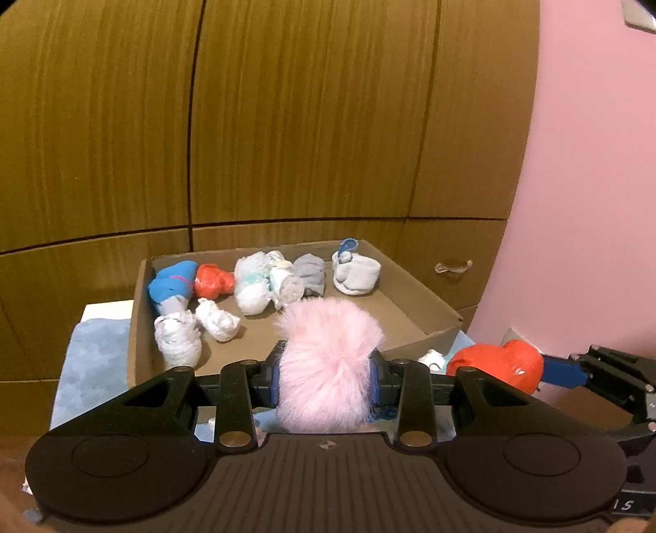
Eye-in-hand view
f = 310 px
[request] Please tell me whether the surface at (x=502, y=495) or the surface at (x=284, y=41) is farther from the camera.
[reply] surface at (x=284, y=41)
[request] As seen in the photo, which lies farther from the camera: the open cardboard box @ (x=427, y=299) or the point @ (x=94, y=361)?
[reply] open cardboard box
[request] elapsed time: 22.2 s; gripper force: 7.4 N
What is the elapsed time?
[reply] 22.2 s
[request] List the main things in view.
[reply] Black gripper, fluffy pink ball, cardboard box, wrapped bundles, red item, blue cloth, wooden cabinet, pink wall
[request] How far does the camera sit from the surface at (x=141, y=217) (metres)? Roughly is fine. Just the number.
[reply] 0.32
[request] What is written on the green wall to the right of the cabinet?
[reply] The wall is pink, with no visible writing.
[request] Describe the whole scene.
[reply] A black gripper holds a fluffy pink ball in front of an open cardboard box containing several wrapped or bundled items in white, blue, red and grey. A red item lies outside the box on the right, and pale blue cloth is spread beneath the box. Wooden cabinet panels stand behind, next to a pink wall.
